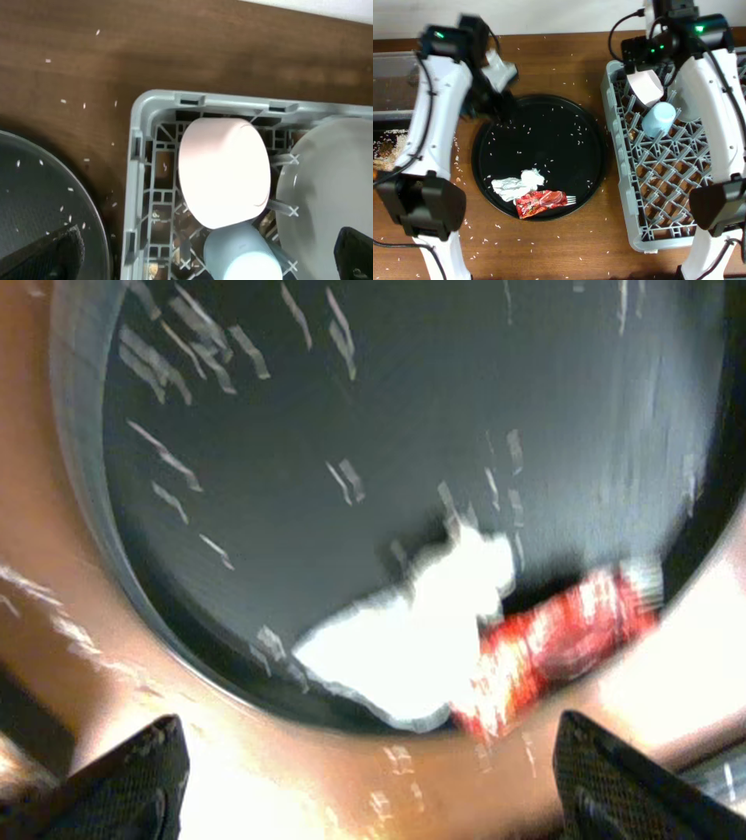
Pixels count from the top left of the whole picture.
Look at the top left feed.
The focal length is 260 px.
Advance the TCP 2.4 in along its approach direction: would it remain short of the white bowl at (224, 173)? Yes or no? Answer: Yes.
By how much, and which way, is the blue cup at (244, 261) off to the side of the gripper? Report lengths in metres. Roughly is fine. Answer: Right 0.03 m.
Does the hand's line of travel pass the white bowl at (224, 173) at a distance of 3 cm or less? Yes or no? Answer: No.
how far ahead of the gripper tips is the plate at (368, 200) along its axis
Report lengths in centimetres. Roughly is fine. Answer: 12 cm.
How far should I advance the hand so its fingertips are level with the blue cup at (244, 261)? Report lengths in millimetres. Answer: 98 mm.
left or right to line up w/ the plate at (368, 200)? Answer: Right.
